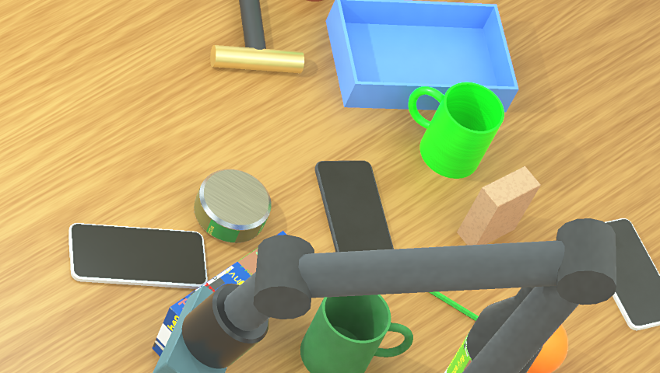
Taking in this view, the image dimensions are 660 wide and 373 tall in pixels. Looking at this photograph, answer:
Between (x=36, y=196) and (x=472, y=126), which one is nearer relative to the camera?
(x=36, y=196)

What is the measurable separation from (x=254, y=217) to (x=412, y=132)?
11.09 inches

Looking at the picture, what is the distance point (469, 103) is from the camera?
3.18 metres

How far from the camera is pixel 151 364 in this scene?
2.91 meters

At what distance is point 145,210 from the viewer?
9.921ft

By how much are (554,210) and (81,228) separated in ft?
1.95

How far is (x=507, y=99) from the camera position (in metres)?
3.24

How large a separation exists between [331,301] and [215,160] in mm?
254

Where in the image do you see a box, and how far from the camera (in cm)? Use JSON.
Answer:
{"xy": [499, 207], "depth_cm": 305.5}

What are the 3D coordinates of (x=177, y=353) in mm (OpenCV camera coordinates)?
(-143, 157, 2489)

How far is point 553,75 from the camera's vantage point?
3.32m

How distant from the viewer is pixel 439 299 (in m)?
3.07

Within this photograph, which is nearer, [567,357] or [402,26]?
[567,357]

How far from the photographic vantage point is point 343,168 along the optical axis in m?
3.13

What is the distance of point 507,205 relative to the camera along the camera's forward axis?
3.07 m

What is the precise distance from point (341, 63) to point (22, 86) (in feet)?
1.29

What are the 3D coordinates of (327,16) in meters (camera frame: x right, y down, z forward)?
(-0.003, -0.210, 3.272)
